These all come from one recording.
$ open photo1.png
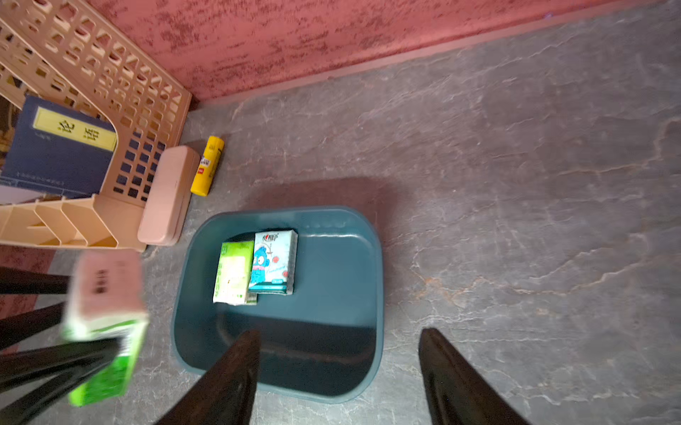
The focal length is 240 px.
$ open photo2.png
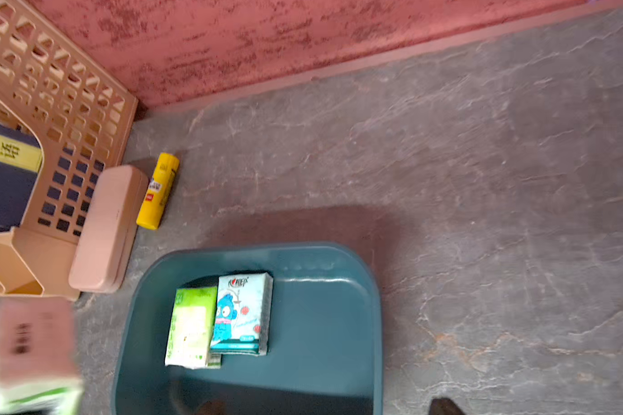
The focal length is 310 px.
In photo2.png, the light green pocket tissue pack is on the left.
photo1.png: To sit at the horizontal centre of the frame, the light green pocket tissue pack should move right.
